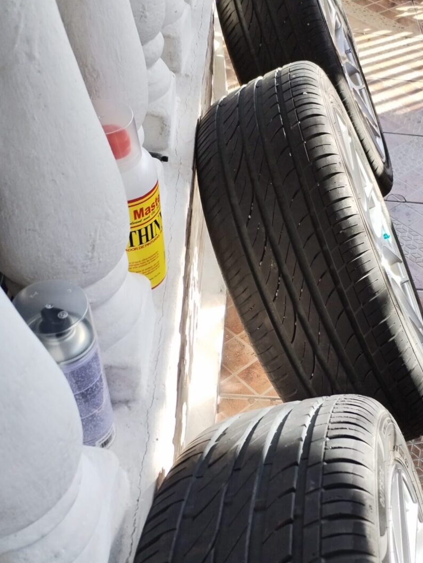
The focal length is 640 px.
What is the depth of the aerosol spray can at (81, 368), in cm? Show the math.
Opposite edges: (29, 285), (110, 443)
Physical size: about 16.8 cm
Size in the image = sqrt((110 - 29)^2 + (443 - 285)^2) = 178 px
Depth = focal length * physical size / size in the image = 640 * 16.8 / 178 = 60.4 cm
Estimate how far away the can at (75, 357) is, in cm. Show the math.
Opposite edges: (28, 286), (110, 444)
Physical size: about 16.8 cm
Size in the image = sqrt((110 - 28)^2 + (444 - 286)^2) = 178 px
Depth = focal length * physical size / size in the image = 640 * 16.8 / 178 = 60.4 cm
